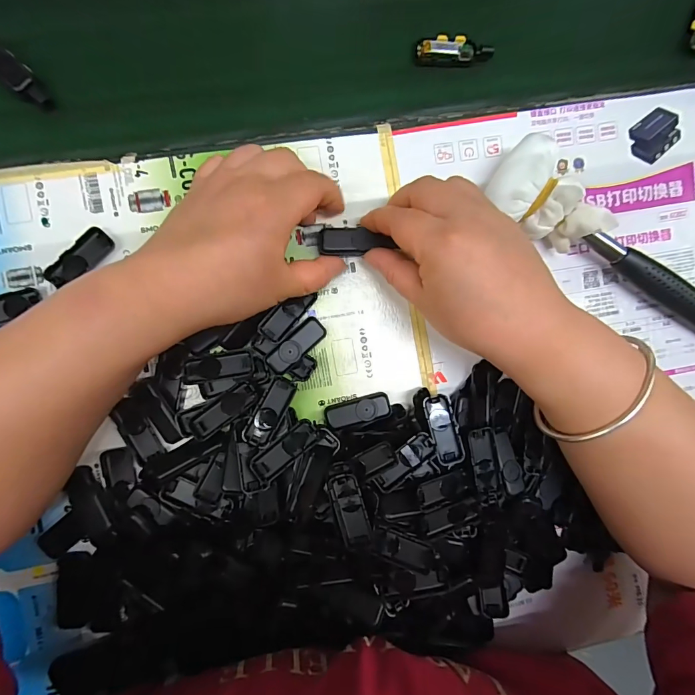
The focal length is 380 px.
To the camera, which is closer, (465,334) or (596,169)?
(465,334)

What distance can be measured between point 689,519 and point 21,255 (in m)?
0.416

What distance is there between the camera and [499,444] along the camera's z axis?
0.861 feet

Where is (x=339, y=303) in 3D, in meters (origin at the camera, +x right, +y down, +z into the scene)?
(-0.005, -0.031, 0.266)

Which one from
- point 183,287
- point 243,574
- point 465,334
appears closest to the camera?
point 183,287

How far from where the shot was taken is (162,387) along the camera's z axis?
0.828 ft

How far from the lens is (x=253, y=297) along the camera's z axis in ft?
0.678

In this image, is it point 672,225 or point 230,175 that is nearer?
point 230,175

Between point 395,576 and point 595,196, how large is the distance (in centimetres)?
30.9

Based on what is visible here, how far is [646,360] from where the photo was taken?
0.665ft

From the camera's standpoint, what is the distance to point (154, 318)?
185mm

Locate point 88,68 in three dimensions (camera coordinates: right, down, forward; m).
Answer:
(-0.172, -0.185, 0.250)

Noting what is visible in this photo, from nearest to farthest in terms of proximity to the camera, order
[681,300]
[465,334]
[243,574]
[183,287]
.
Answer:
[183,287]
[465,334]
[243,574]
[681,300]

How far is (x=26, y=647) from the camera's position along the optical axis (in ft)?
0.797

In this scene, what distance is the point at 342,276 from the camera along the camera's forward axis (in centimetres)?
26.5

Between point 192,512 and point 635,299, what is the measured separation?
35.2 centimetres

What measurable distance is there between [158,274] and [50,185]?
0.452 feet

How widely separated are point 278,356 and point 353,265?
0.083m

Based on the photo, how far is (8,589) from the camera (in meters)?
0.241

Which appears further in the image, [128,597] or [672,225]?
[672,225]

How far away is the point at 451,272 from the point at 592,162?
0.593 feet

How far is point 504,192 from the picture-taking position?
24.7 cm

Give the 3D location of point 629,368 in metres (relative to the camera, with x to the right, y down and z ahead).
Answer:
(0.150, 0.011, 0.200)
